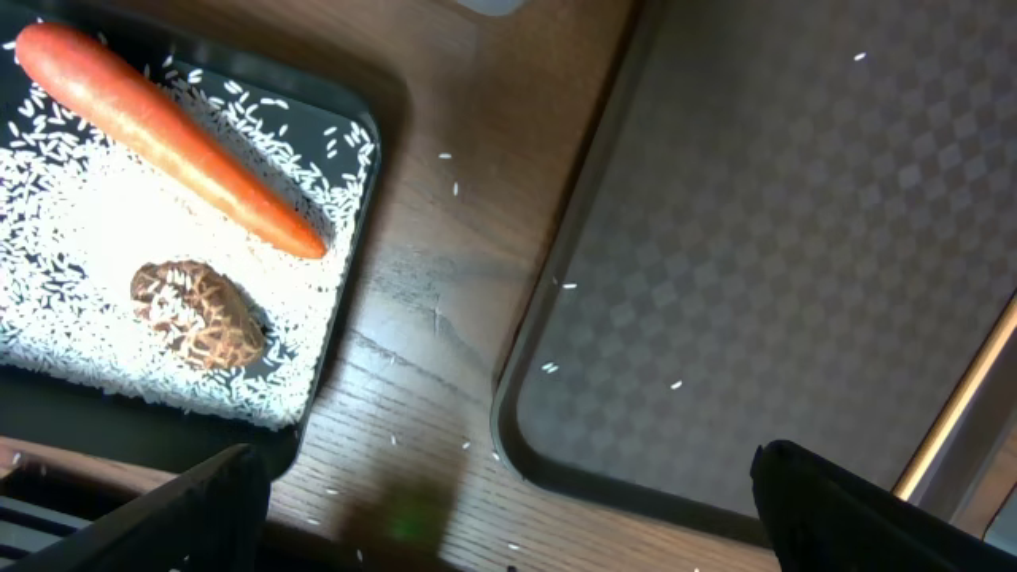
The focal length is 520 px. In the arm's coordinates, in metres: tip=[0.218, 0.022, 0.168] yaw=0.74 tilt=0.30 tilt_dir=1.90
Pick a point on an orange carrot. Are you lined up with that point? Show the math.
Orange carrot: at (89, 80)
Where the gripper would land: (468, 289)
Gap right in the image: about -0.154 m
Gap up in the image: about 0.094 m
Image right, in the arm's axes = (cos(yaw), sin(yaw)) = (cos(0.74), sin(0.74)) = (0.738, 0.674)
Image up, in the arm's axes = (-sin(yaw), cos(yaw)) = (-0.674, 0.738)
Move = gap right * image right + gap up * image up = -0.154 * (0.738, 0.674) + 0.094 * (-0.674, 0.738) = (-0.177, -0.034) m
New position = tip + move = (0.218, 0.022) + (-0.177, -0.034) = (0.041, -0.012) m
Distance to move = sqrt((-0.177)^2 + (-0.034)^2) = 0.180 m
Lined up (within 0.02 m)? 0.180 >= 0.02, so no
